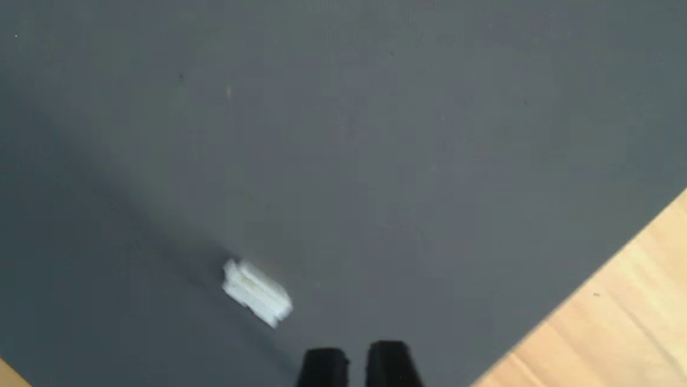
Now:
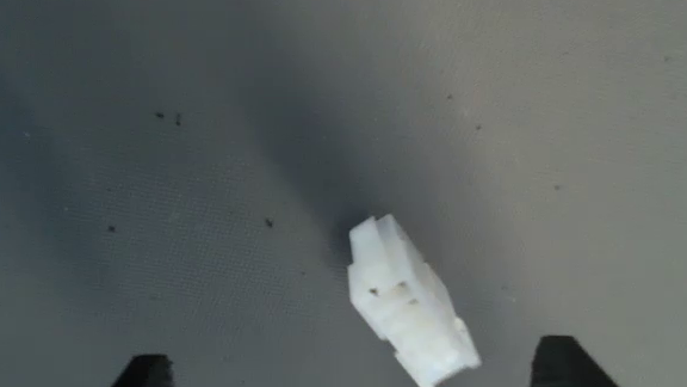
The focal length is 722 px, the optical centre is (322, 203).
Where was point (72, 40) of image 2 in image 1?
[56, 225]
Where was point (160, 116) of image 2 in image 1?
[99, 247]
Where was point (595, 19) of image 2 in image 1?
[268, 155]
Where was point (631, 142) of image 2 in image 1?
[309, 200]
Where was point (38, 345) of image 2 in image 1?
[69, 376]
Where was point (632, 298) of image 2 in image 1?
[346, 272]
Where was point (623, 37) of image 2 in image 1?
[283, 159]
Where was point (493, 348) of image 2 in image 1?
[290, 318]
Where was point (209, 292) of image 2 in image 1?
[143, 325]
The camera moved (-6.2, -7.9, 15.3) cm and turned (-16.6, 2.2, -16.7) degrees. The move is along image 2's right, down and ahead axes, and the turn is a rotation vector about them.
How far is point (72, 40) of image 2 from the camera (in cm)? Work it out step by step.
In image 1: (56, 225)
Lens distortion: small
Without the rotation = (56, 225) rotated by (16.6, -2.2, 16.7) degrees = (47, -75)
Disparity in y = -75 − 40 = -115 px
Pixels from centre = -75 − 203 = -278 px
Depth = (focal length × move down − pixels from centre × move ahead) ÷ disparity = (722 × (-7.9) − (-278) × 15.3) ÷ (-115) = (-5703.8 − (-4253.4)) ÷ (-115) = -1450.4 ÷ (-115) = 12.6 cm
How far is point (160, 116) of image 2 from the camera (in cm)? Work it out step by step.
In image 1: (99, 247)
Lens distortion: small
Without the rotation = (99, 247) rotated by (16.6, -2.2, 16.7) degrees = (87, -38)
Disparity in y = -38 − 116 = -154 px
Pixels from centre = -38 − 203 = -241 px
Depth = (focal length × move down − pixels from centre × move ahead) ÷ disparity = (722 × (-7.9) − (-241) × 15.3) ÷ (-154) = (-5703.8 − (-3687.3)) ÷ (-154) = -2016.5 ÷ (-154) = 13.1 cm
